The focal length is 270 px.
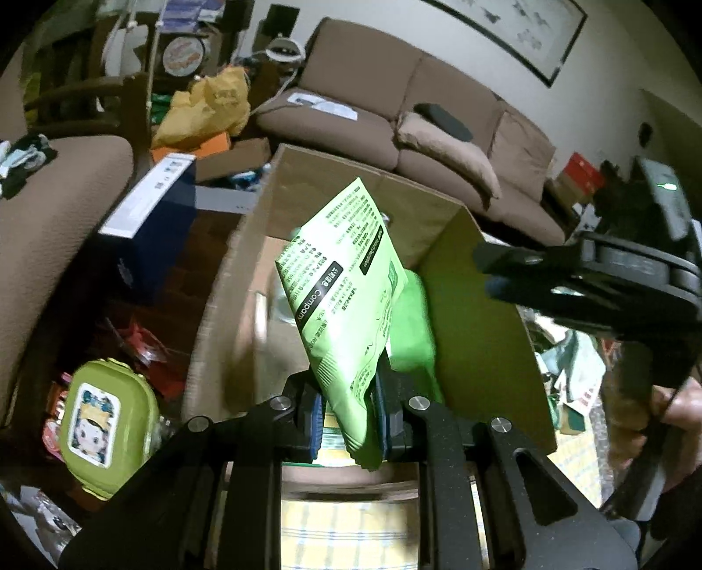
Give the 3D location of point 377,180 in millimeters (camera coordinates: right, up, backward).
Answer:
(38, 134, -332)

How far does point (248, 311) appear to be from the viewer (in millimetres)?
298

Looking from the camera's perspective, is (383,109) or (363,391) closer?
(363,391)

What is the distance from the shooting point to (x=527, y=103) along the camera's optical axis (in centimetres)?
131.7

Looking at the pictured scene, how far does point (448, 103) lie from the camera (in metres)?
1.267

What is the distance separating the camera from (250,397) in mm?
236

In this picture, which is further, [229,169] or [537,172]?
[537,172]

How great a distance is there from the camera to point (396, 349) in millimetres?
333

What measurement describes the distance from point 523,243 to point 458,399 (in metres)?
1.380

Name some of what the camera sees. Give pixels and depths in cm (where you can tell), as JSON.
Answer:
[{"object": "dark blue box", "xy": [149, 219], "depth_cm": 50.7}, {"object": "cartoon sticker", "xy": [105, 425]}, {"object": "open cardboard box", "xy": [483, 333], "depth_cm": 28.0}, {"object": "light green printed packet", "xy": [347, 281], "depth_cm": 10.0}, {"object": "brown sofa", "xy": [395, 76], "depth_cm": 117.8}]

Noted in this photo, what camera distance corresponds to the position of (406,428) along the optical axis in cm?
7.1

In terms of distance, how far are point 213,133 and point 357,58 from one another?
96.9 cm

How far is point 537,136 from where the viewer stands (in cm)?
129.7

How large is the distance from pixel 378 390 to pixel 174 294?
78.6 centimetres

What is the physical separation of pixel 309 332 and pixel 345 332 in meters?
0.013

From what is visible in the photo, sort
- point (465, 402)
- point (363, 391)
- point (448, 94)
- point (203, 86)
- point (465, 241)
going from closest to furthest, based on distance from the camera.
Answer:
point (363, 391) < point (465, 402) < point (465, 241) < point (203, 86) < point (448, 94)

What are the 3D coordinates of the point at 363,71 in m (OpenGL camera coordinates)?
(0.088, 1.170, -1.156)

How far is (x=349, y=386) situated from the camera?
84 millimetres
